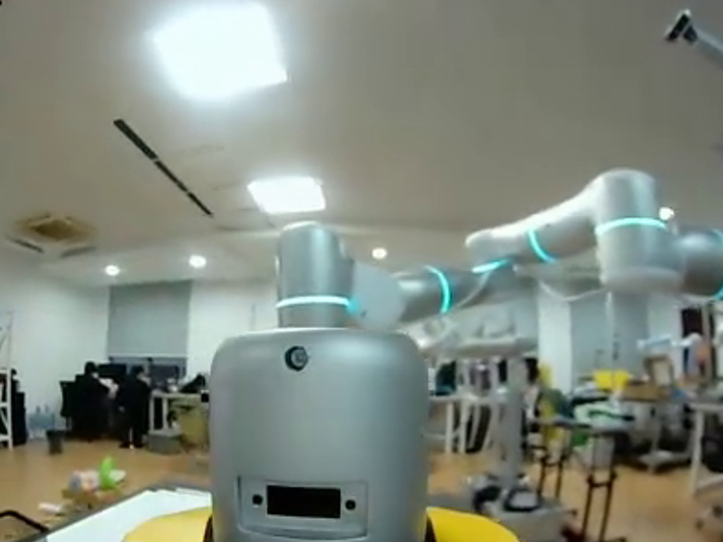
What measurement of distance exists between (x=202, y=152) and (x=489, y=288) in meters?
2.533

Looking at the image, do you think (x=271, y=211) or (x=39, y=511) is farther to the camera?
(x=271, y=211)

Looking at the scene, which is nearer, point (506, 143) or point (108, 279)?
point (506, 143)

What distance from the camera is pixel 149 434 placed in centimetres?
402.2

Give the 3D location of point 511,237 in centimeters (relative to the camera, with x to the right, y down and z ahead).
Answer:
(30.8, -7.9, 75.9)

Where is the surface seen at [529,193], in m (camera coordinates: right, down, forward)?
(1.565, -0.778, 3.357)

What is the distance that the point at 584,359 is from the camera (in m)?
4.382

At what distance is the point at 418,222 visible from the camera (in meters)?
4.114

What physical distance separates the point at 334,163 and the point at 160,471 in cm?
333.5

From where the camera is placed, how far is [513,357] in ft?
6.893

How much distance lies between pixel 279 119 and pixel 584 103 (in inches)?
78.75

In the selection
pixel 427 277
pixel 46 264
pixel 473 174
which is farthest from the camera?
pixel 46 264

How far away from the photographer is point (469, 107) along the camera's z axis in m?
2.303

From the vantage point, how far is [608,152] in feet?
8.265

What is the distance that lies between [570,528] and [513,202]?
2853 millimetres

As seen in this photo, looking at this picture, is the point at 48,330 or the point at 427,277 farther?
the point at 48,330

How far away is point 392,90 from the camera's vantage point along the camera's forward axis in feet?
7.204

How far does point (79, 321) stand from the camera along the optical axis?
4.888m

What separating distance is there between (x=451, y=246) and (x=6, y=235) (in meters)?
5.433

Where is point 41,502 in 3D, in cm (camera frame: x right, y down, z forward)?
(-234.8, 157.0, 171.3)

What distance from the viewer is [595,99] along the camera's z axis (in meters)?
1.998

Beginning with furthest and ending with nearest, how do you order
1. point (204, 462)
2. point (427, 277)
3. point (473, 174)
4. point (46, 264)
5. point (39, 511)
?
point (46, 264) → point (204, 462) → point (473, 174) → point (39, 511) → point (427, 277)

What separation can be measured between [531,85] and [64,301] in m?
6.240
